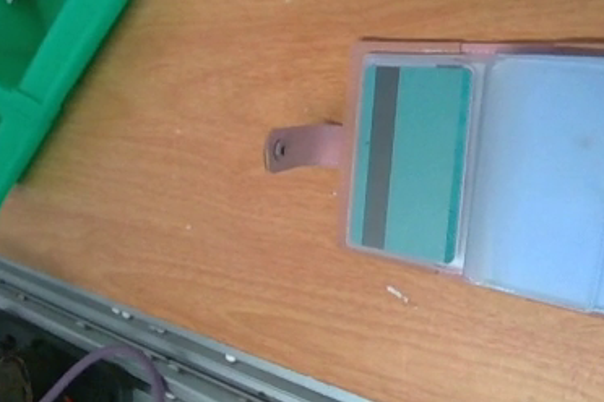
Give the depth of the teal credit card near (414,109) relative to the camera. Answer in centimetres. 28.7 cm
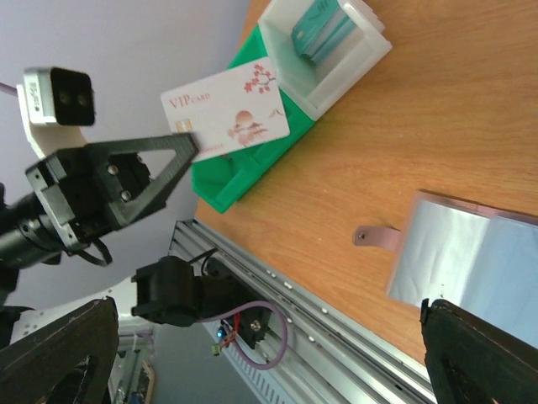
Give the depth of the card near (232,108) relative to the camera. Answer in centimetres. 23.2 cm
